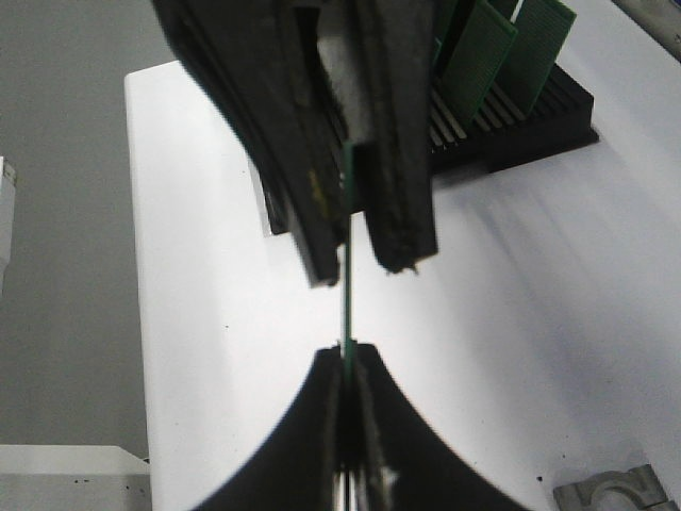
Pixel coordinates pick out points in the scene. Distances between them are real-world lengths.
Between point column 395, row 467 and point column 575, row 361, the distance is 0.29 m.
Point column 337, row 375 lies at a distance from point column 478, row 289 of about 0.28 m.
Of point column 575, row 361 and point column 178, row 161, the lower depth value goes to point column 575, row 361.
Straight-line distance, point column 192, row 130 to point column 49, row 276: 0.80 m.
